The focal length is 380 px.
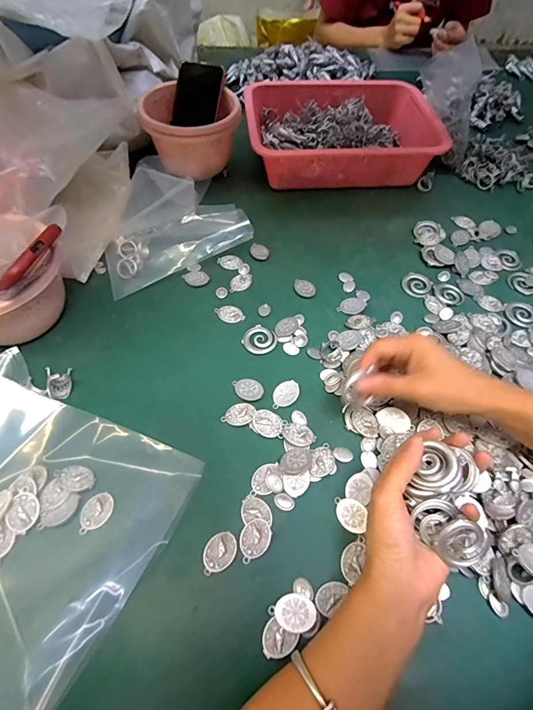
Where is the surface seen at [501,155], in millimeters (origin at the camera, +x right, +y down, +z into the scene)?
(405, -344, 653)

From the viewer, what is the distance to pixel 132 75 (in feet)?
1.989

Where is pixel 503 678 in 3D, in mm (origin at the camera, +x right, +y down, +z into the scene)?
(183, 250, 293)

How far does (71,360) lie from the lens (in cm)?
42.6

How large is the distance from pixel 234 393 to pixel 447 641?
0.279 metres

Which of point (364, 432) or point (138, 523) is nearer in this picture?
point (138, 523)

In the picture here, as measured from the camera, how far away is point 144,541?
320 mm

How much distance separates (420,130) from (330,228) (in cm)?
24.6

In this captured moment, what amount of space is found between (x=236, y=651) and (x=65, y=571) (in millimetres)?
148

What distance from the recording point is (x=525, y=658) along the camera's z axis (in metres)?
0.297

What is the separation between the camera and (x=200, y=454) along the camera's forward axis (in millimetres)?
367

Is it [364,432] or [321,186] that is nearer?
[364,432]

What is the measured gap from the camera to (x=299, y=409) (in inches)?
15.83

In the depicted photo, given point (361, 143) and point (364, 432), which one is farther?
point (361, 143)

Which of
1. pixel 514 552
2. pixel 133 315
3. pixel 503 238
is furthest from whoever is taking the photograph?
pixel 503 238

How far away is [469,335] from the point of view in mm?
446

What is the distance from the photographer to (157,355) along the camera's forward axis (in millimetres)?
435

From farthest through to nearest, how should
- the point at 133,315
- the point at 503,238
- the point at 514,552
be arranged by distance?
the point at 503,238 > the point at 133,315 > the point at 514,552

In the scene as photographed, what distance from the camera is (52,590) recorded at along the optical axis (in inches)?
11.33

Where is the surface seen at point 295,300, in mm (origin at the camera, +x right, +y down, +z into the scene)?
(37, -70, 488)

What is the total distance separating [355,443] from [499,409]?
0.433ft

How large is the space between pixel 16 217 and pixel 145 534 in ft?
1.230

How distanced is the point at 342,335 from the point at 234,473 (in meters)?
0.200
